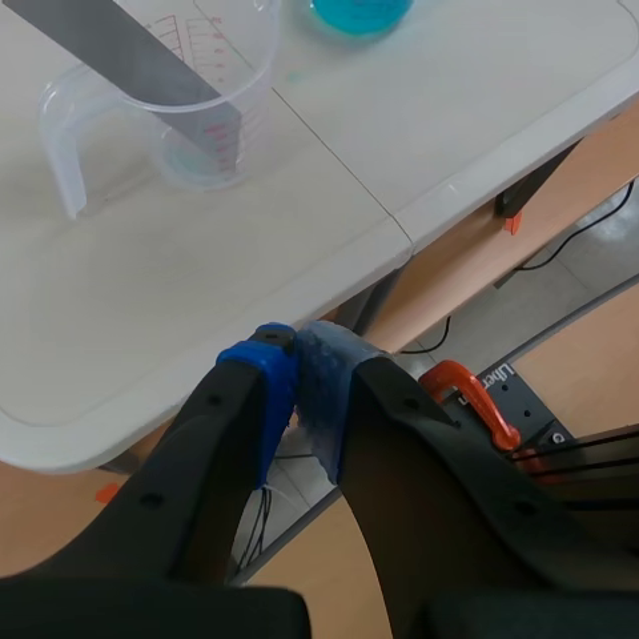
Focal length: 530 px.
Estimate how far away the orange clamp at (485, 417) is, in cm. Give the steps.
True size ~ 10.6 cm
Opposite edges: (434, 366), (516, 448)
Apparent size = sqrt((516 - 434)**2 + (448 - 366)**2) = 116 px
Distance = focal length * true size / apparent size = 530 * 10.6 / 116 = 48.4 cm
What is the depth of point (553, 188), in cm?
58.7
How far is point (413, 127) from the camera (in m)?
0.350
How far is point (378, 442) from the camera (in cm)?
9.2
